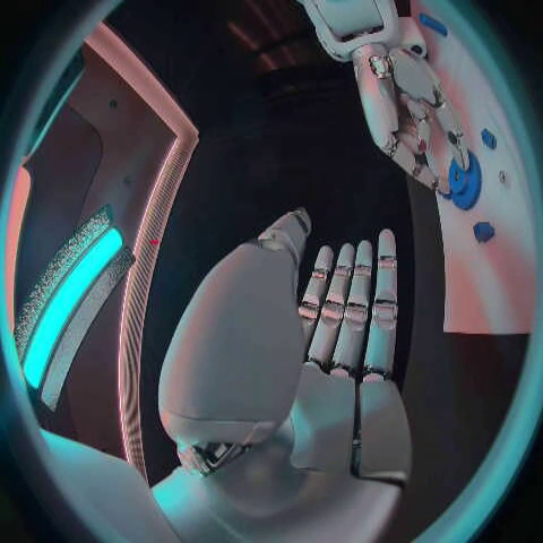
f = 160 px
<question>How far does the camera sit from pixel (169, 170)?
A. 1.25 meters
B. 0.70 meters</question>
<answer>A. 1.25 meters</answer>
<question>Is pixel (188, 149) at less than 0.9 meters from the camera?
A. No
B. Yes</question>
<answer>A. No</answer>
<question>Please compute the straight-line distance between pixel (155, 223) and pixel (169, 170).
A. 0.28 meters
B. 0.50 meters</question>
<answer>B. 0.50 meters</answer>
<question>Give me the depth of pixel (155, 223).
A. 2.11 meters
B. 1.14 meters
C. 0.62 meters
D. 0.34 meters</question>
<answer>B. 1.14 meters</answer>
